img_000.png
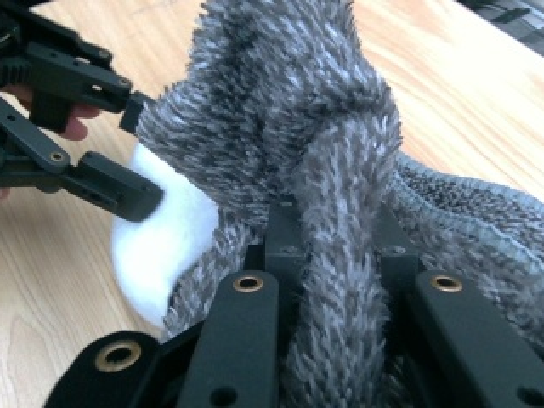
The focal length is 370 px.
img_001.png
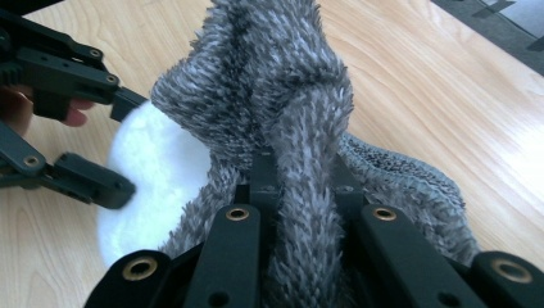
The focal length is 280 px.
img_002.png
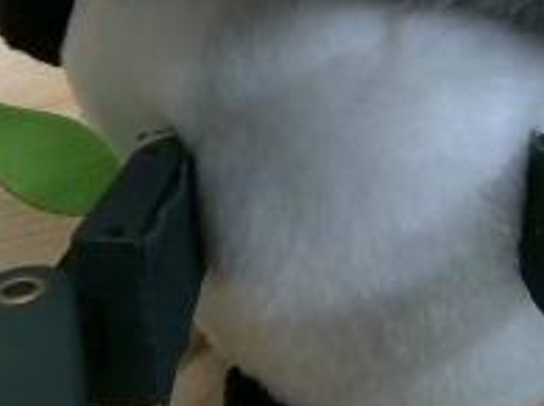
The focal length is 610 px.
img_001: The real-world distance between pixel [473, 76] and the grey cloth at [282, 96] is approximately 27.6 cm.
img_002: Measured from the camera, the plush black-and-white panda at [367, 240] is 8.4 cm away.
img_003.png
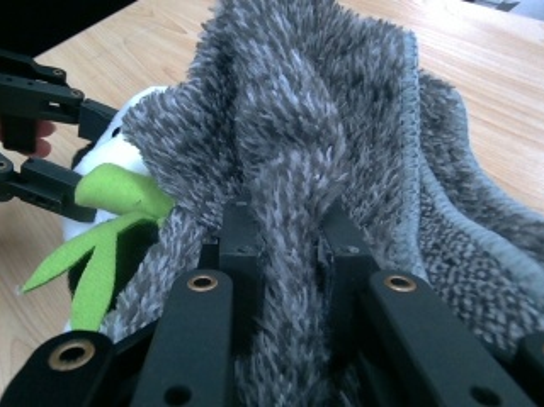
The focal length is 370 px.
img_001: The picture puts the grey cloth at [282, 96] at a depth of 9.2 cm.
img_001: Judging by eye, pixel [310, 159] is 8.1 cm from the camera.
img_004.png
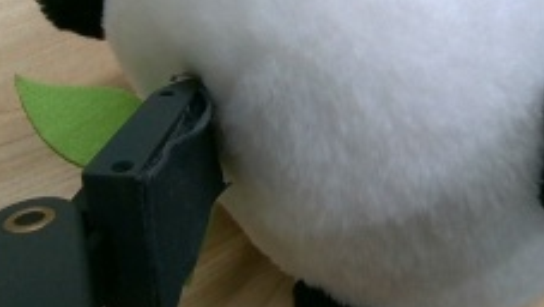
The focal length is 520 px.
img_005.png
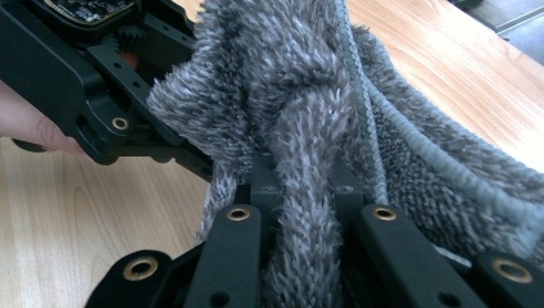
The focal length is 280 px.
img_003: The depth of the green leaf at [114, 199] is 12.0 cm.
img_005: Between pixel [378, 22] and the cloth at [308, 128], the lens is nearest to the cloth at [308, 128].
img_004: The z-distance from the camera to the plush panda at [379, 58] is 8.9 cm.
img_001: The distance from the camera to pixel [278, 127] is 9.3 cm.
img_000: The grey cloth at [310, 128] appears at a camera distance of 9.2 cm.
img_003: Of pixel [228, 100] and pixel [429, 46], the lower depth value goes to pixel [228, 100].
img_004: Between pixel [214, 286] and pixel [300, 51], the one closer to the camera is pixel [300, 51].
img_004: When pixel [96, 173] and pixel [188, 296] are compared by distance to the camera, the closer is pixel [96, 173].
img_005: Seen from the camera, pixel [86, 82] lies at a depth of 9.1 cm.
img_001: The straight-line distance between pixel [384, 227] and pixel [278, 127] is 4.5 cm.
